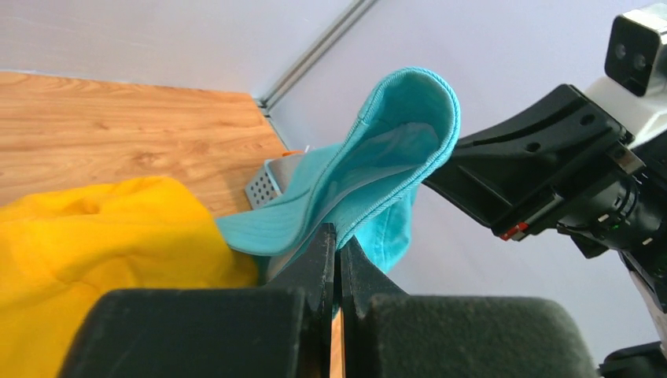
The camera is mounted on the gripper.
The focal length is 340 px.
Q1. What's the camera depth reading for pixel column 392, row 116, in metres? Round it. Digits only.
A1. 0.16

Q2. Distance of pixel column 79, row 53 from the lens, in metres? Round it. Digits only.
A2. 0.47

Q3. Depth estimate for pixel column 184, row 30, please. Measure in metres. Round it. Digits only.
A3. 0.55

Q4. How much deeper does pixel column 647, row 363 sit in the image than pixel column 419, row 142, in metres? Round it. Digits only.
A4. 0.26

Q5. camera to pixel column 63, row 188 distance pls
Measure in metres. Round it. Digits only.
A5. 0.41

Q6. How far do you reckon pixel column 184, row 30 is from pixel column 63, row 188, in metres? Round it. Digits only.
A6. 0.31

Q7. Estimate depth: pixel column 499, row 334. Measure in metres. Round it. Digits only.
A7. 0.03

